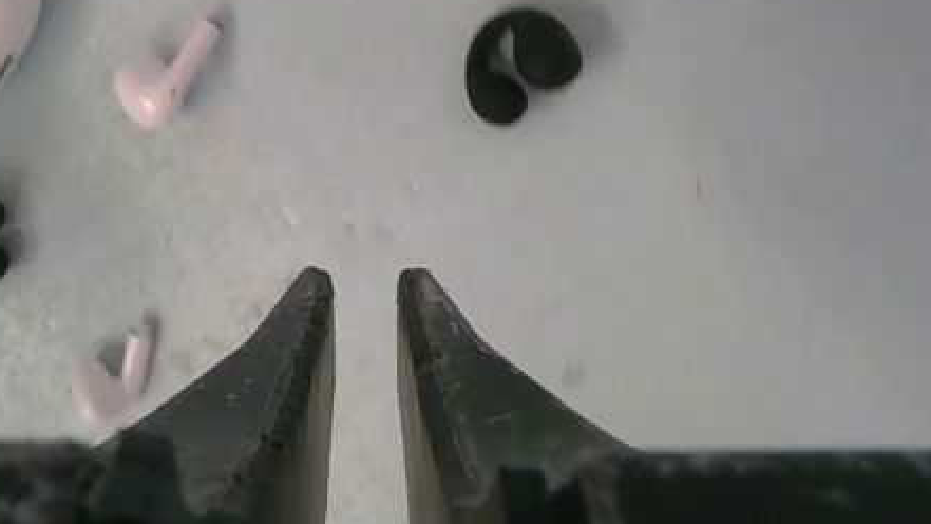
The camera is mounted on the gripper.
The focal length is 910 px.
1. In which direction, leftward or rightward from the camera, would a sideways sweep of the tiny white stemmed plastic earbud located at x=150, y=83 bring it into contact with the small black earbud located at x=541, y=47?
Rightward.
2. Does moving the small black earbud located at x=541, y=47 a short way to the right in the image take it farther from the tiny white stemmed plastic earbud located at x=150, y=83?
Yes.
